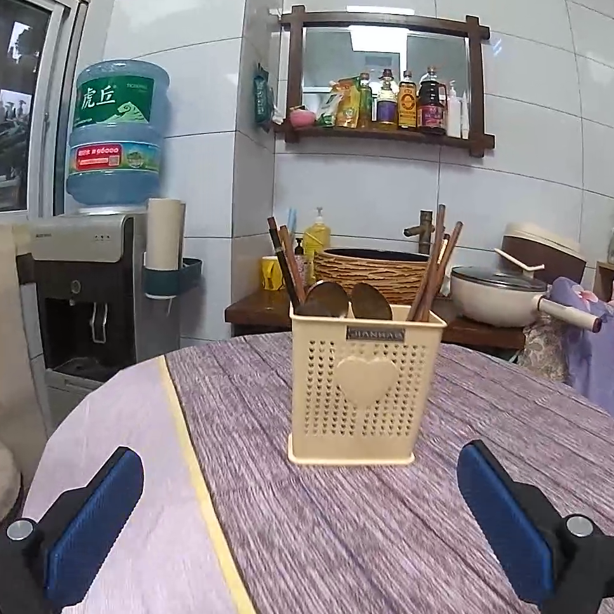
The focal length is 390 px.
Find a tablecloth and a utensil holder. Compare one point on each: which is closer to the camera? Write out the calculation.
Tablecloth: pixel (361, 574), depth ≈ 24.5 cm
Utensil holder: pixel (366, 382), depth ≈ 35.2 cm
Depths: 24.5 < 35.2
Closer to the camera: tablecloth
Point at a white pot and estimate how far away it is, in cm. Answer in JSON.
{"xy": [500, 293], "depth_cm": 86.3}
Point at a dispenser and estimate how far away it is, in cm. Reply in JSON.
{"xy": [82, 289], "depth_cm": 83.2}
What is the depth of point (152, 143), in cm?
85.4
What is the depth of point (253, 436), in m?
0.426
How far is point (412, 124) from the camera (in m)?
1.121
